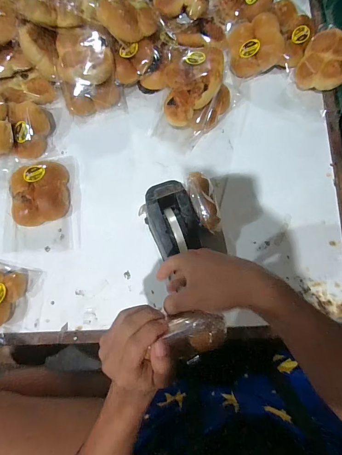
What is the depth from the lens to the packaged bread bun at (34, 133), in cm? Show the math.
Edge pixels: (30, 101), (30, 158)
Real size across the view: about 11.5 cm
Size in pixels = 158 - 101 = 57 px
Focal length: about 280 px
Depth = focal length * real size / size in pixels = 280 * 11.5 / 57 = 56.5 cm
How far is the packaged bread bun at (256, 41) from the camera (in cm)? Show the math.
Edge pixels: (258, 14), (257, 75)
Real size across the view: about 12.5 cm
Size in pixels = sqrt((258 - 257)^2 + (75 - 14)^2) = 61 px
Depth = focal length * real size / size in pixels = 280 * 12.5 / 61 = 57.4 cm
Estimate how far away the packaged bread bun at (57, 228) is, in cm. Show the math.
Edge pixels: (45, 160), (45, 252)
Real size across the view: about 17.8 cm
Size in pixels = 252 - 160 = 92 px
Depth = focal length * real size / size in pixels = 280 * 17.8 / 92 = 54.2 cm
